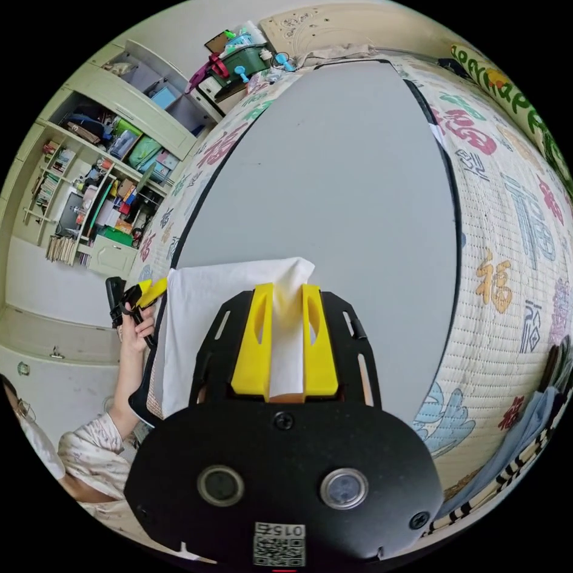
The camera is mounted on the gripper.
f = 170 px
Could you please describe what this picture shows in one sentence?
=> A fisheye view shows a black and yellow gripper holding a white cloth over a grey board on a patterned bed cover, with a person at the left and cluttered shelves behind.
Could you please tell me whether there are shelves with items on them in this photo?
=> Yes, there are.
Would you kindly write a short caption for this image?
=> A gripper handles a white cloth on a grey surface in a bedroom.
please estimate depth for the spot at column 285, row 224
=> 21.3 cm
